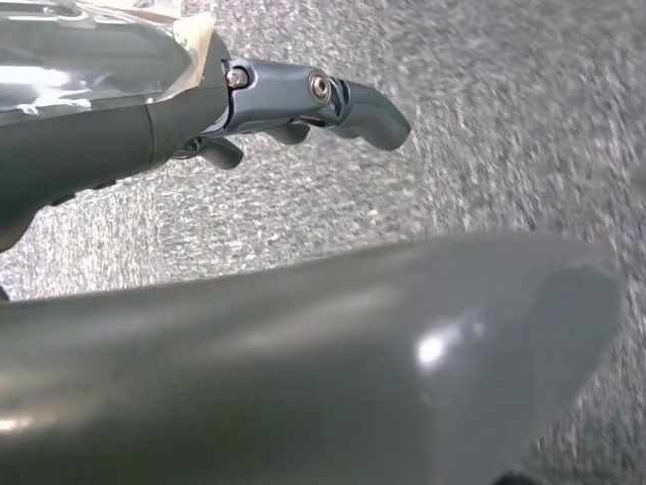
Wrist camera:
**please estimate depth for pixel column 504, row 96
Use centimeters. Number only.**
48.5

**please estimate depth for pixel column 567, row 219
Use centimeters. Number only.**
45.1

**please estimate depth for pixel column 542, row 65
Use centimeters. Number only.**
47.3

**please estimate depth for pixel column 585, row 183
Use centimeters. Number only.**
44.8

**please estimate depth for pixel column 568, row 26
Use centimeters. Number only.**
46.7

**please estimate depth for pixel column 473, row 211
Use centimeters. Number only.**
48.6

